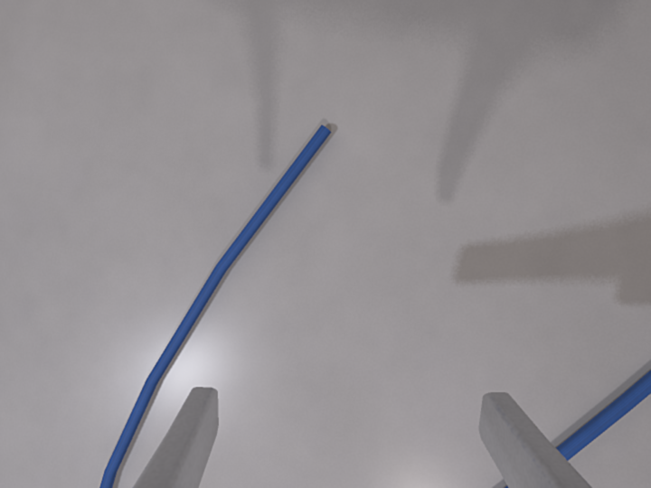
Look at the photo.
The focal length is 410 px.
depth from camera for the point at (583, 270)
Report lengths in mm.
Answer:
166 millimetres.
depth from camera for the point at (14, 101)
Report lengths in mm.
Answer:
220 millimetres.
depth from camera for the point at (363, 260)
Report lengths in mm.
Answer:
182 millimetres.
depth from camera for the point at (484, 183)
Report lengths in mm.
Answer:
174 millimetres.
depth from camera for the point at (601, 170)
Report lengths in mm.
Answer:
166 millimetres.
